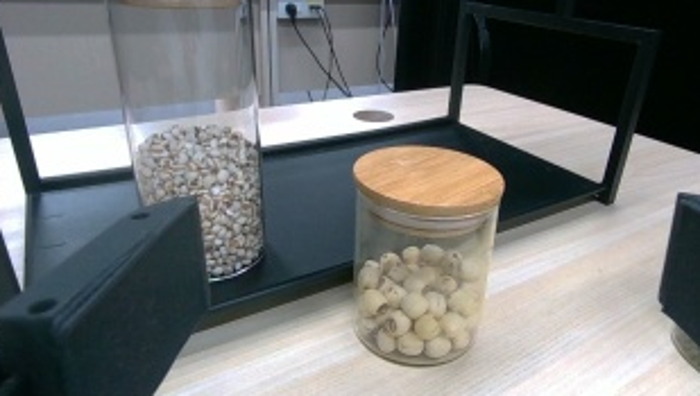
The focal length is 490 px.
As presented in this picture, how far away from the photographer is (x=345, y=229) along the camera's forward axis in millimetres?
346

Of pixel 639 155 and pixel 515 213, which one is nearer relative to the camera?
pixel 515 213

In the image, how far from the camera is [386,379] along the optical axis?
0.768 ft

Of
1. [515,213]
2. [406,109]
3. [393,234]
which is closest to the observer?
[393,234]

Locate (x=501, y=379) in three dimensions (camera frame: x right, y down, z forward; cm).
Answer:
(7.3, 8.7, 23.4)

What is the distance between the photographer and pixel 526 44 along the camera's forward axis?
1.113 meters

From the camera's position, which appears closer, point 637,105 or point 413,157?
point 413,157

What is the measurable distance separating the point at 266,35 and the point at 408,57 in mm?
937

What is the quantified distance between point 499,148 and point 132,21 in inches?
14.90

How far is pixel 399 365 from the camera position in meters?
0.242

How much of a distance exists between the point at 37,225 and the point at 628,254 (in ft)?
1.357

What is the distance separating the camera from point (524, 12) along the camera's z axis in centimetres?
44.5

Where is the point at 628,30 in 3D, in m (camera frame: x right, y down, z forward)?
(0.212, -0.128, 0.351)

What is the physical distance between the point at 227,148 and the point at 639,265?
28.4 centimetres

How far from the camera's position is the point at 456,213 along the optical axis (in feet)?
0.670

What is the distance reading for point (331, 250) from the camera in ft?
1.052

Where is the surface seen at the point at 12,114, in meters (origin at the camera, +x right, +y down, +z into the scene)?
(-0.257, -0.065, 0.397)

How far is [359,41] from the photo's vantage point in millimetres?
2203

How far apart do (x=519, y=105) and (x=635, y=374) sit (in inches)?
21.80

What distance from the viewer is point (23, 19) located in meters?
1.592

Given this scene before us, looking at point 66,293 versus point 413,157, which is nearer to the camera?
point 66,293

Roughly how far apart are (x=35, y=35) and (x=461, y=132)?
1607 mm

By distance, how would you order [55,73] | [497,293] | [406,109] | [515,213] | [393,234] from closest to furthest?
[393,234]
[497,293]
[515,213]
[406,109]
[55,73]
